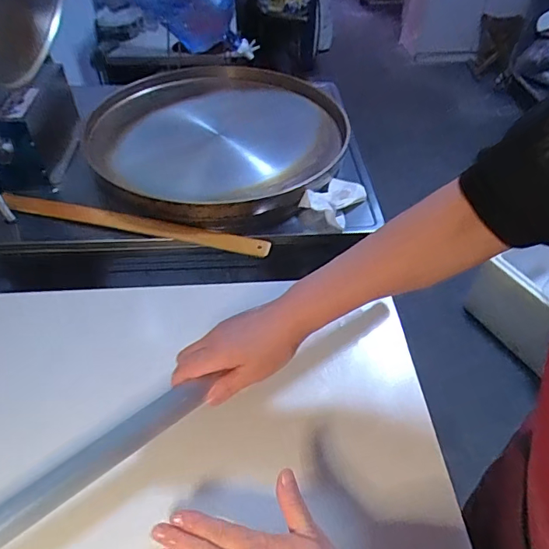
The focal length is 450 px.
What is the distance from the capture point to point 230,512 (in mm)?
433

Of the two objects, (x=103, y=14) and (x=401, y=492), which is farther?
(x=103, y=14)

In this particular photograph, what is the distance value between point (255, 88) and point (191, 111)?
216 millimetres

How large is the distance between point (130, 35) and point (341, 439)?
169.3 cm

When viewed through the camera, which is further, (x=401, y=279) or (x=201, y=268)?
(x=201, y=268)

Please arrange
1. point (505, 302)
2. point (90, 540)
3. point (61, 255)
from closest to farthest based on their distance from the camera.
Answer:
point (90, 540) < point (61, 255) < point (505, 302)

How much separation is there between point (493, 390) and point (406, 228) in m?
1.427

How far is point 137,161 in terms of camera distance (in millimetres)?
939

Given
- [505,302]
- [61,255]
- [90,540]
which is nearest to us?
[90,540]

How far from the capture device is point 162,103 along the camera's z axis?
117.4cm

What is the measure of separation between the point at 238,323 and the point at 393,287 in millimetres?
158

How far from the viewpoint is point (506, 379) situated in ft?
5.289

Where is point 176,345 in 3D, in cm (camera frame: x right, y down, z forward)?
(-14.7, 10.7, 67.5)

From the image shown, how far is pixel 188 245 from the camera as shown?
838mm

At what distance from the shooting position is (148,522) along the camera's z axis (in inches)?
16.69

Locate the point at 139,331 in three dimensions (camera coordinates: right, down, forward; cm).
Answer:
(-19.7, 8.3, 65.5)

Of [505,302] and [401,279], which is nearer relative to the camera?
[401,279]

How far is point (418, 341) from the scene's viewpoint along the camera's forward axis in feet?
5.228

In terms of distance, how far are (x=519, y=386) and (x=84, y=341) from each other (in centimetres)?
153.6

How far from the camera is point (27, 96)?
0.851 meters

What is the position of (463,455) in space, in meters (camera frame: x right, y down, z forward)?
(0.651, 0.624, 1.548)

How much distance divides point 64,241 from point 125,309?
0.269 metres

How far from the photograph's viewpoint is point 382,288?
0.434m
